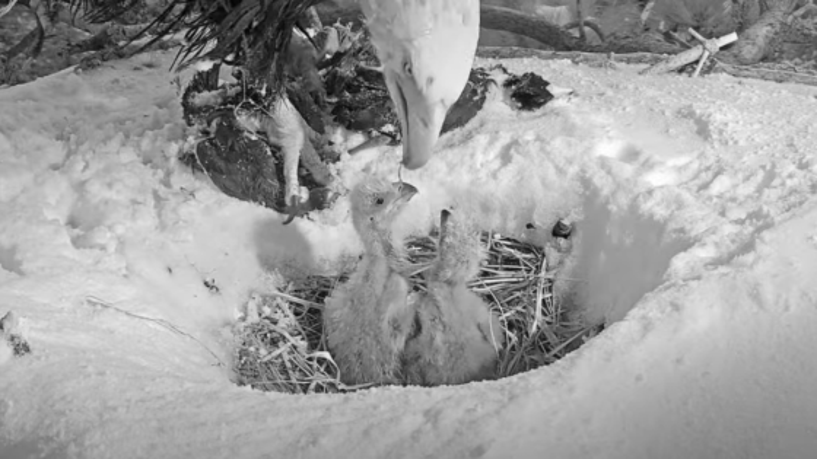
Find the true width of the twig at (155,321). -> approximately 0.3 cm
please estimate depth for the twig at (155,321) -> approximately 105.0 cm
